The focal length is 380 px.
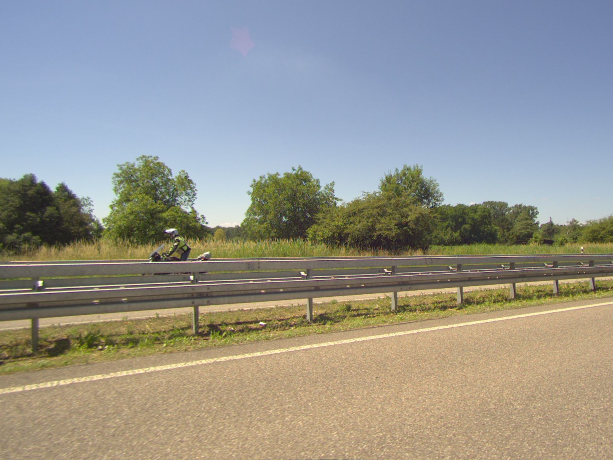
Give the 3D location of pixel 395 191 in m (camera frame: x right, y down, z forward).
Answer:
(7.83, -3.28, 32.79)

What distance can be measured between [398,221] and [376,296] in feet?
74.9

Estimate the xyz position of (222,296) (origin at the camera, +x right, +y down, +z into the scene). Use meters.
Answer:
(-1.29, 0.98, 5.88)

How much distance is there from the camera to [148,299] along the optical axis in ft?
17.7

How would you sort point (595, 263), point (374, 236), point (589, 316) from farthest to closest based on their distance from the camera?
point (374, 236), point (595, 263), point (589, 316)

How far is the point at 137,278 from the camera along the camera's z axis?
5.96 meters

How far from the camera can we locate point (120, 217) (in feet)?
150

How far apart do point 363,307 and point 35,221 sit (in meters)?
92.7

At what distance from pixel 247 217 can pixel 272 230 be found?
6.24 metres

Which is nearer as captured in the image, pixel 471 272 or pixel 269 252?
pixel 471 272

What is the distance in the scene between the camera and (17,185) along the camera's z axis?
268 ft

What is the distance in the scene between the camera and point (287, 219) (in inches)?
2002

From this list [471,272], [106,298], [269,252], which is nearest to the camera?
[106,298]

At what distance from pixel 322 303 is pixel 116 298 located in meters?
3.87

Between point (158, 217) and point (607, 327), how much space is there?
45.1 metres

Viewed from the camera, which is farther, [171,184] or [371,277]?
[171,184]

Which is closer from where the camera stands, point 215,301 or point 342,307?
point 215,301

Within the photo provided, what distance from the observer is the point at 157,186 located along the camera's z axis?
1911 inches

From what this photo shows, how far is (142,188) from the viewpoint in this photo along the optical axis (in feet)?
155

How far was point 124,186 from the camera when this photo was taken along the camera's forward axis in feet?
153

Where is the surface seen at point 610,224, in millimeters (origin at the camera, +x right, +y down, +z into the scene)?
(42253, -732, 49896)

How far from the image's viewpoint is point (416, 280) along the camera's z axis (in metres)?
7.77

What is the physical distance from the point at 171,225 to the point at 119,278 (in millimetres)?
40875
